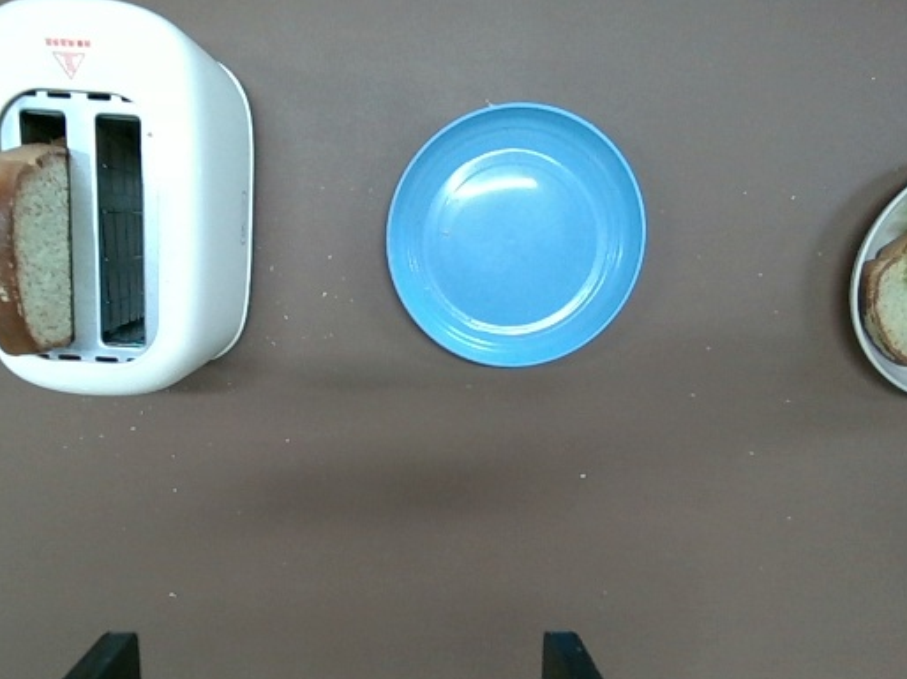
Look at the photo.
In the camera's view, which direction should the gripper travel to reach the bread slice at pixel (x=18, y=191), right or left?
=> left
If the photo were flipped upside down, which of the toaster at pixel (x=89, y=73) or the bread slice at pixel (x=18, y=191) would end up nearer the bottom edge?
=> the toaster
